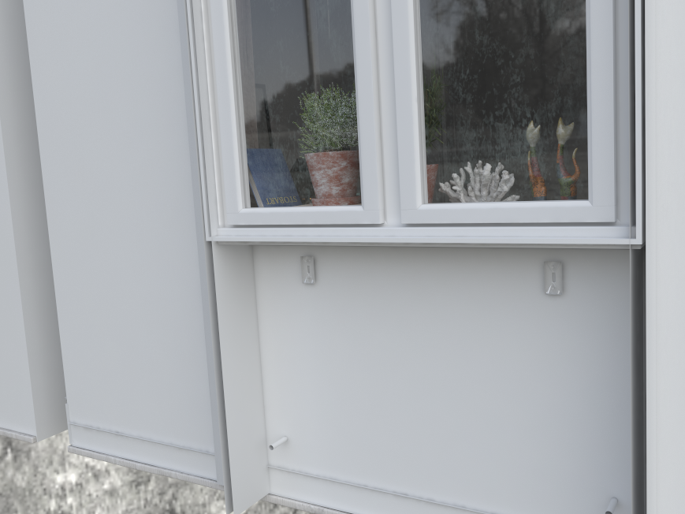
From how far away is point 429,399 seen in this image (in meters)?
1.80

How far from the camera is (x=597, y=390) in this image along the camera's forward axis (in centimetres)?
158

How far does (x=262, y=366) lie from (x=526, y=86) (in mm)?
1107

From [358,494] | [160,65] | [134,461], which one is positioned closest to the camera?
[358,494]

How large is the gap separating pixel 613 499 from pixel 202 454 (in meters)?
1.25

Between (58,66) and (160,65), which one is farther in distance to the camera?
(58,66)

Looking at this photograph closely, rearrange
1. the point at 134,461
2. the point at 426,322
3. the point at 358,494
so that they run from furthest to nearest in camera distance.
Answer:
the point at 134,461
the point at 358,494
the point at 426,322

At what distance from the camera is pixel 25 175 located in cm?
263

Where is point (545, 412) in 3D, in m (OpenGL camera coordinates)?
(0.48, -0.37, -1.65)

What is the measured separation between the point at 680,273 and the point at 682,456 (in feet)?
1.28

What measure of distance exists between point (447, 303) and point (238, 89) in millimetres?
777

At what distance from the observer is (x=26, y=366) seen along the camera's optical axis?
2670 mm

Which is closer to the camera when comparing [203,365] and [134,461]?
[203,365]

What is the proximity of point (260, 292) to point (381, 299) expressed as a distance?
0.40m

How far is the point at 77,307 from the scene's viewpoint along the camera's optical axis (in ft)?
8.09

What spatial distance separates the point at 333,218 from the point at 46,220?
1514 millimetres

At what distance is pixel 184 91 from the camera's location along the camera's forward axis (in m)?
2.08

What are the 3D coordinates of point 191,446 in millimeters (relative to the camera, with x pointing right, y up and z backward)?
(-490, -616, -2269)

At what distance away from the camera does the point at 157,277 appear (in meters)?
2.24

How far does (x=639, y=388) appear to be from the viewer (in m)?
1.48

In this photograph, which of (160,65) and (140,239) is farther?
(140,239)

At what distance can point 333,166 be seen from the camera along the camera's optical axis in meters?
1.72

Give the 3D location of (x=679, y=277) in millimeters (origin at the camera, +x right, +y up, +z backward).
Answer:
(690, -41, -1441)
